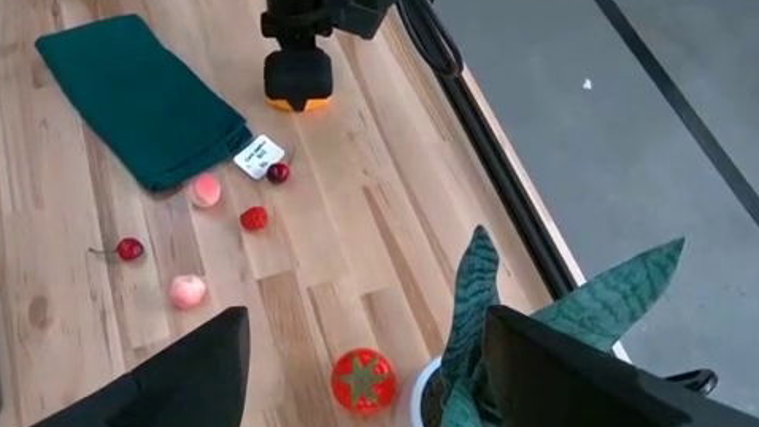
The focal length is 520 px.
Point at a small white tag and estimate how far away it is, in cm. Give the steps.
Pixel: (258, 154)
Opposite edges: (245, 170), (275, 144)
Size in the image = sqrt((275 - 245)**2 + (170 - 144)**2) = 40 px
True size ~ 4.5 cm
Distance = focal length * true size / size in the image = 520 * 4.5 / 40 = 58.5 cm
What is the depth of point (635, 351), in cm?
147.7
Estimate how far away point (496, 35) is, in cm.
196.2
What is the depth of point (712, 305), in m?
1.562
